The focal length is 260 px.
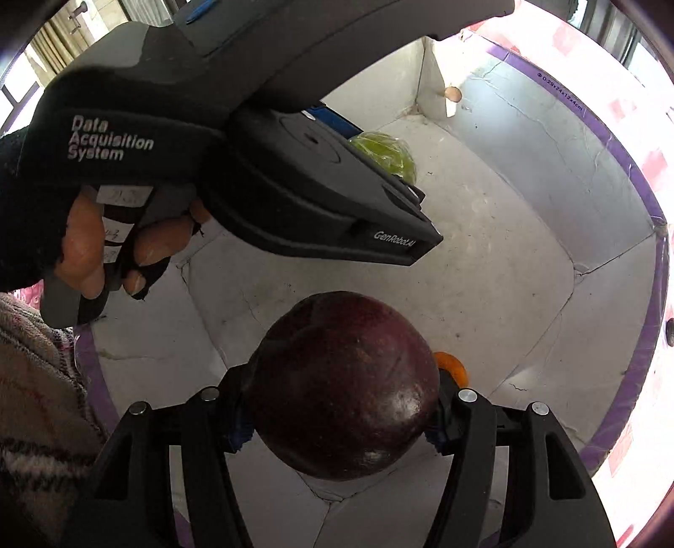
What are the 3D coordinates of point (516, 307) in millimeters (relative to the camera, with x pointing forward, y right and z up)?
(167, 138, -21)

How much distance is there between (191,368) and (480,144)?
31.8 centimetres

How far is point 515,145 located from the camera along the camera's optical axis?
6.37 inches

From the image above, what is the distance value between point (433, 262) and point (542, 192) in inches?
4.93

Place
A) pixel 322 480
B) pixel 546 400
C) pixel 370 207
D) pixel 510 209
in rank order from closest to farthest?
pixel 370 207 → pixel 546 400 → pixel 322 480 → pixel 510 209

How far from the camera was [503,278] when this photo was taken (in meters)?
0.175

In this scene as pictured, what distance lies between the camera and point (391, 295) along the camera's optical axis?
0.182m

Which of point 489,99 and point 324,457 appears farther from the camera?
point 489,99

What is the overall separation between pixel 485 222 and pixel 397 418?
0.185 metres

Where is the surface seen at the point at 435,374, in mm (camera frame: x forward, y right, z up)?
(79, 33, -32)

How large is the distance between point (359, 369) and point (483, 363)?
0.139m

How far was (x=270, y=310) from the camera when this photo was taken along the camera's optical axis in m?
0.188

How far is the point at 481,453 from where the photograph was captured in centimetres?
4.9

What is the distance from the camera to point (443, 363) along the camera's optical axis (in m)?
0.138

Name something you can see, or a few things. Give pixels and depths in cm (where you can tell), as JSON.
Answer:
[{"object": "box", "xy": [632, 177]}, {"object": "large dark red fruit", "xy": [343, 384], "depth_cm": 6.6}]

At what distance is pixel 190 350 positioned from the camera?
176 millimetres

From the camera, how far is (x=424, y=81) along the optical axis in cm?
18.6

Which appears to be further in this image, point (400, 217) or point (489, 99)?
point (489, 99)
